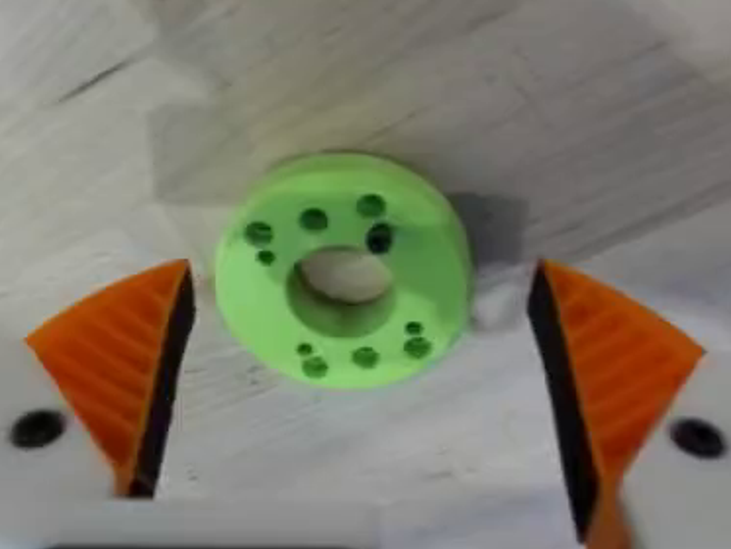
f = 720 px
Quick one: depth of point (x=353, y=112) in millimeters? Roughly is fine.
~229 mm
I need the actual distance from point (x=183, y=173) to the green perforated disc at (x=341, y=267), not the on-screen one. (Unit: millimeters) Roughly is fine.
~65 mm
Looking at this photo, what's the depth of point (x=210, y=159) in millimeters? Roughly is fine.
~243 mm
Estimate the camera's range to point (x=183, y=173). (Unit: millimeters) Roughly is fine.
~246 mm
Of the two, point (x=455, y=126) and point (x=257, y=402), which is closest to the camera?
point (x=455, y=126)
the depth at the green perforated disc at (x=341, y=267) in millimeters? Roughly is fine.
~259 mm
